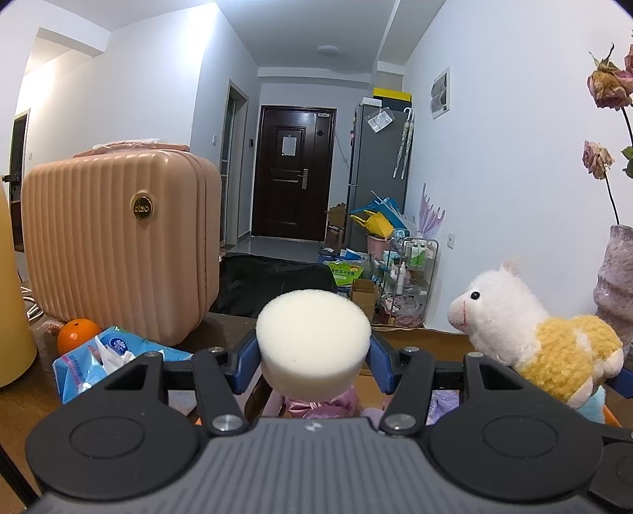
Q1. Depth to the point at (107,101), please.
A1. About 2.11 m.

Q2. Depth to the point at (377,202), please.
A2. About 2.50 m.

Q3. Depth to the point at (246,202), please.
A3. About 4.30 m.

